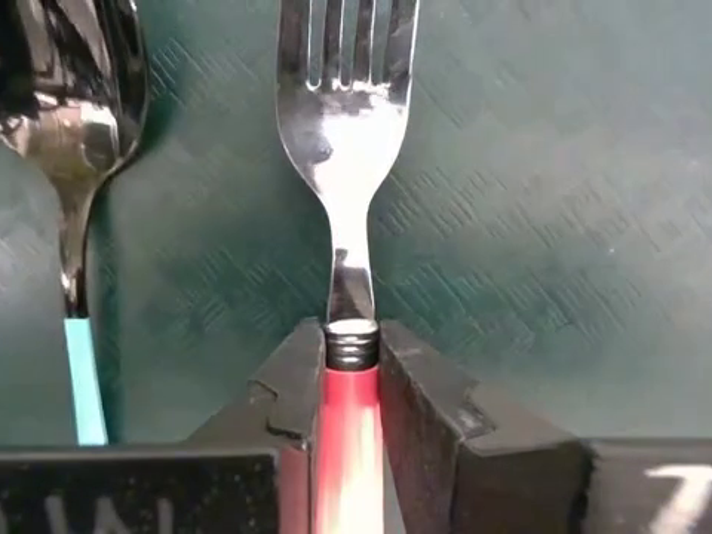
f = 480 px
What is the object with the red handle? a fork
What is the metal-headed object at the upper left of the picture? a spoon
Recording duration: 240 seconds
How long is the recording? 240 seconds
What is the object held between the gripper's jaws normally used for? eating food
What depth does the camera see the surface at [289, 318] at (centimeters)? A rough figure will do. 11 centimeters
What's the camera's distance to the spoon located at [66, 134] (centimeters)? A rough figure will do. 10 centimeters
